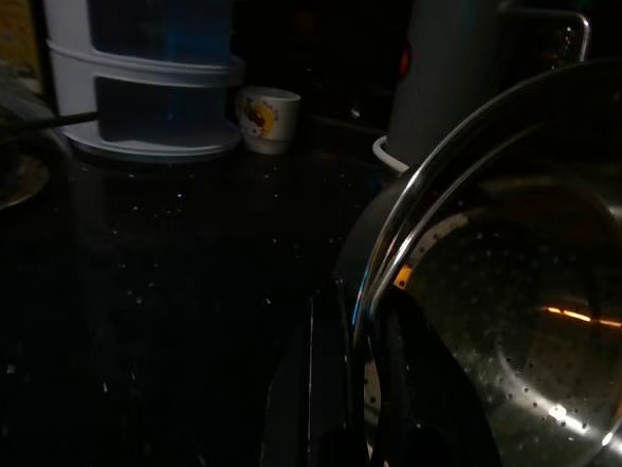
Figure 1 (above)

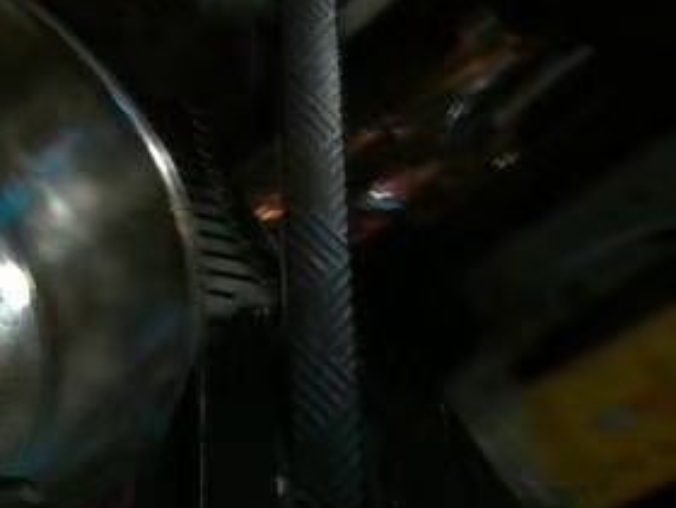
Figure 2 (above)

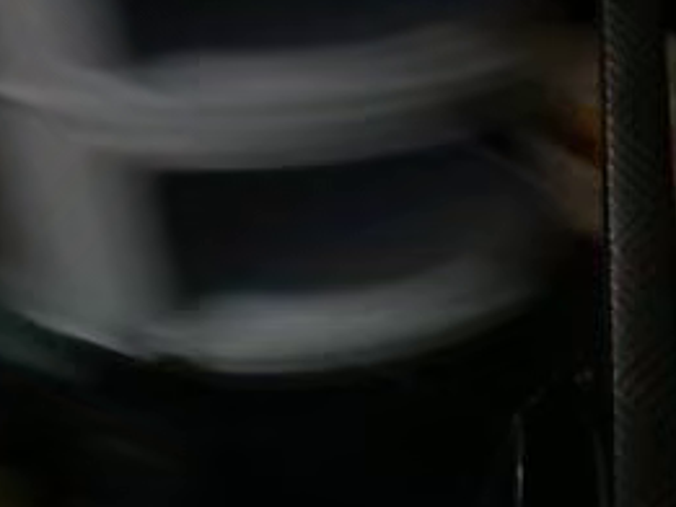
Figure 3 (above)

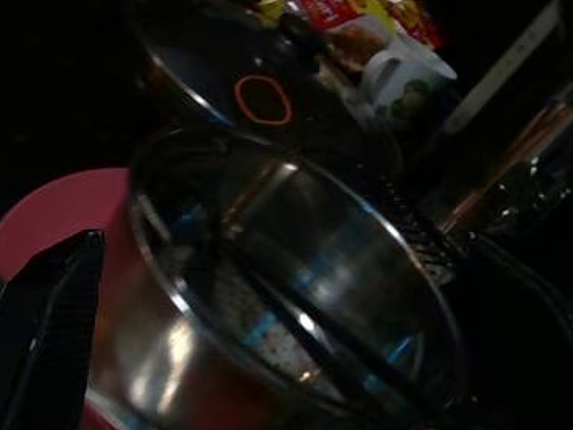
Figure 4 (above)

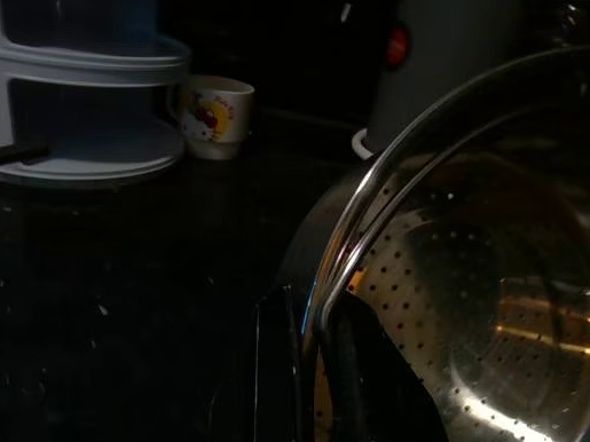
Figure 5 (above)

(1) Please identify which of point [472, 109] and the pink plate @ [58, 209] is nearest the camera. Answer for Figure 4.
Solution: the pink plate @ [58, 209]
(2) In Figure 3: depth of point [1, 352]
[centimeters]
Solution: 46.2 cm
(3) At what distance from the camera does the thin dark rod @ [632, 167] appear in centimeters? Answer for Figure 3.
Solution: 8.5 cm
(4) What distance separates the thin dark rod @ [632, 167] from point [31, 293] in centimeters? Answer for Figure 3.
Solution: 40.4 cm
